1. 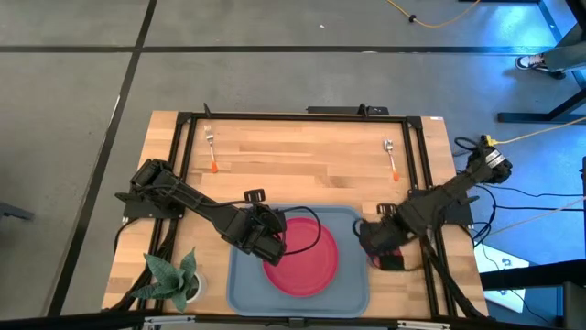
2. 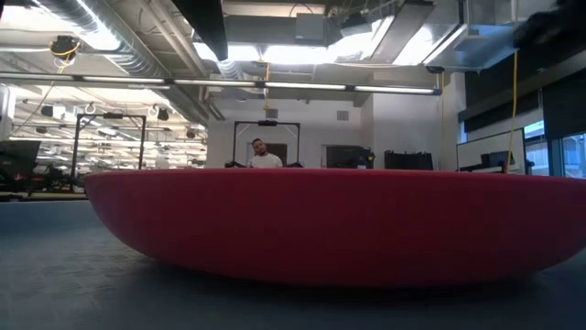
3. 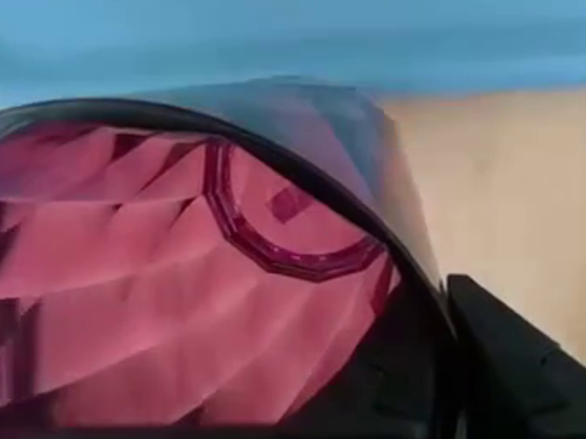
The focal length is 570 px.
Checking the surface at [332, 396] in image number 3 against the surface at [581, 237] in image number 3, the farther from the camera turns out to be the surface at [581, 237] in image number 3.
